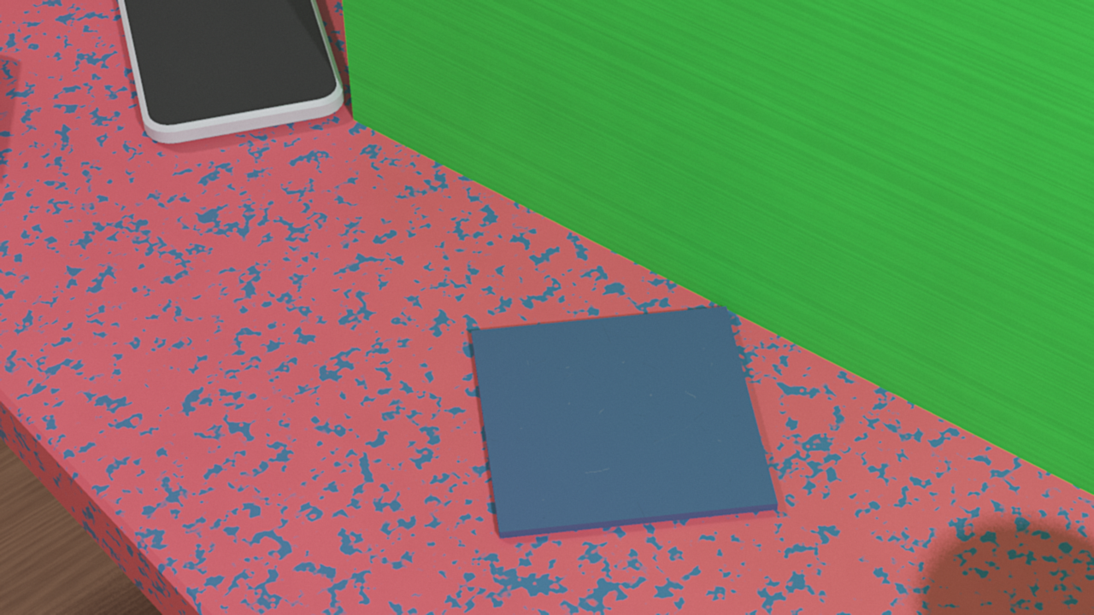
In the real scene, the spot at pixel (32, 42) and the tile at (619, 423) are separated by 29cm, point to point.
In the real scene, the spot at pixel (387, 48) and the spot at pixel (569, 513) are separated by 19cm, point to point.
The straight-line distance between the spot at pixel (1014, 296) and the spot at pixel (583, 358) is 14cm.
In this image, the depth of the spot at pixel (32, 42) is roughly 78cm.
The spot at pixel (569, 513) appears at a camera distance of 61cm.
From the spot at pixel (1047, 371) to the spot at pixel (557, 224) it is 18cm.
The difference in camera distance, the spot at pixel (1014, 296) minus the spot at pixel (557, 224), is -11cm.
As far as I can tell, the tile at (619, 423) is 64cm from the camera.
